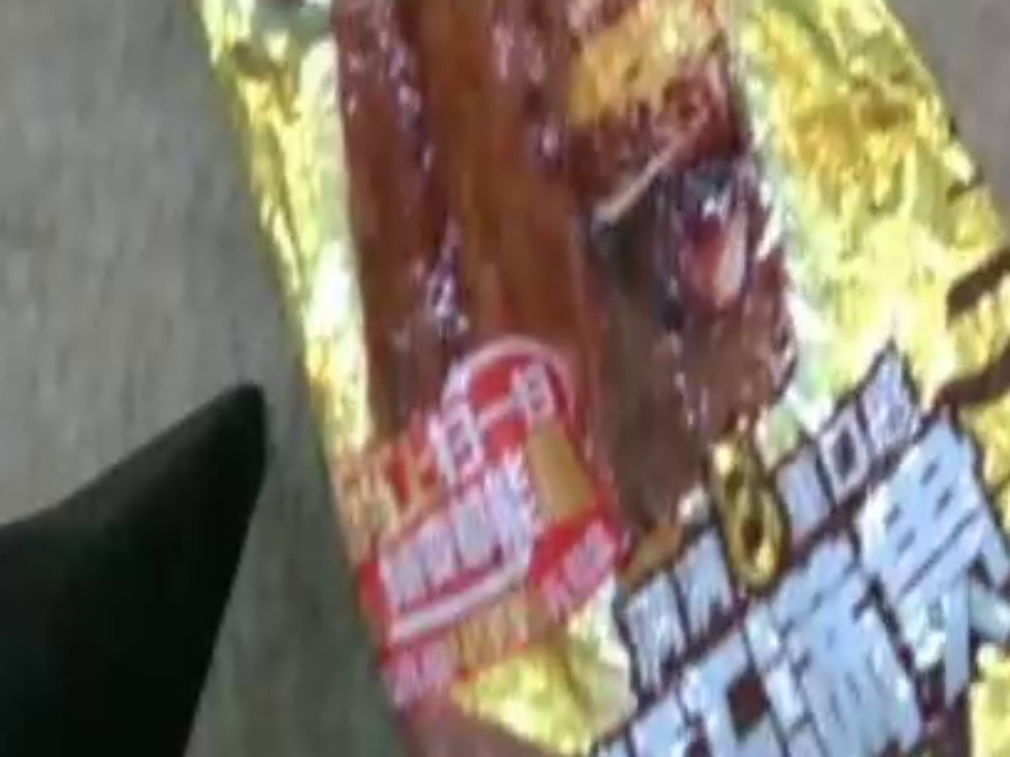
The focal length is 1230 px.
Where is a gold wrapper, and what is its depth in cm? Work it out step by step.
Location: (648, 363)
Edge pixels: (309, 371), (951, 119)
Span in pixels = sqrt((951 - 309)**2 + (371 - 119)**2) = 690 px
Actual span ~ 6.8 cm
Distance from the camera = focal length * actual span / span in pixels = 1230 * 6.8 / 690 = 12.1 cm
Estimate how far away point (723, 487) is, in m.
0.12
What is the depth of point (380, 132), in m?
0.13
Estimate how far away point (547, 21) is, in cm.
13.0
